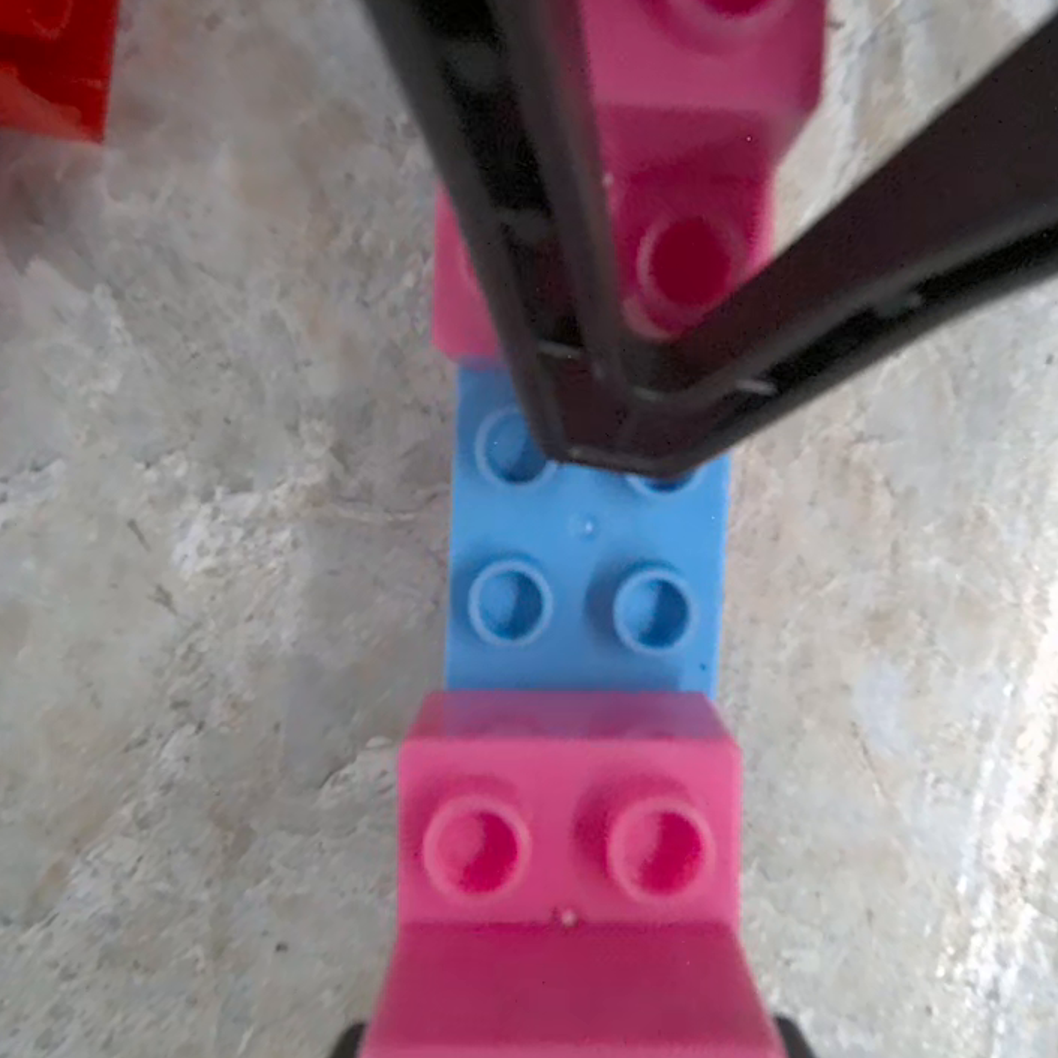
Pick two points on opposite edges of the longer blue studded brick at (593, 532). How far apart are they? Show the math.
Actual size: about 3.0 cm
Opposite edges: (451, 526), (724, 538)
Size in pixels = sqrt((724 - 451)^2 + (538 - 526)^2) = 273 px
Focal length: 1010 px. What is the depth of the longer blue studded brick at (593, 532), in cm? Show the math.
Depth = focal length * actual size / size in pixels = 1010 * 3.0 / 273 = 11.1 cm
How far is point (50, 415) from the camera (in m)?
0.153
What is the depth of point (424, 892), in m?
0.089
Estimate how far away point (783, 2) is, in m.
0.071
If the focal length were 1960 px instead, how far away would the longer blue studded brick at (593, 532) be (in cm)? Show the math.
Depth = focal length * actual size / size in pixels = 1960 * 3.0 / 273 = 21.5 cm
